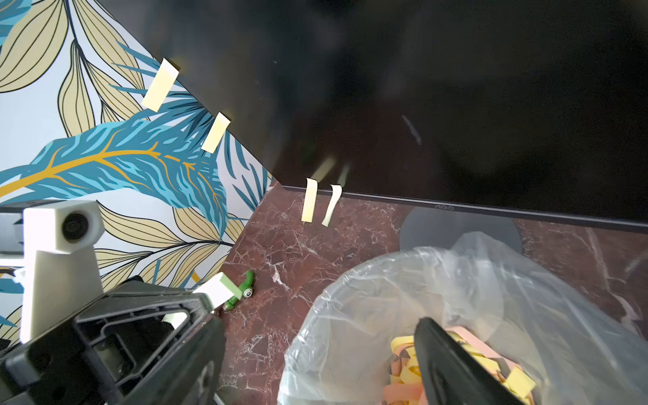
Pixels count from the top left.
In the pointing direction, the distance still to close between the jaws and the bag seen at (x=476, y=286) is 6.5 cm.
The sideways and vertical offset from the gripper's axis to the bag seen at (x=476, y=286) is 11.9 cm right and 4.5 cm down.
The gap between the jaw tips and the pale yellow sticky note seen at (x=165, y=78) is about 34.3 cm.
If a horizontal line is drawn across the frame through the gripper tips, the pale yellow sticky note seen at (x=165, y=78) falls above it.
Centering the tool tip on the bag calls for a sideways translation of 11.9 cm right.
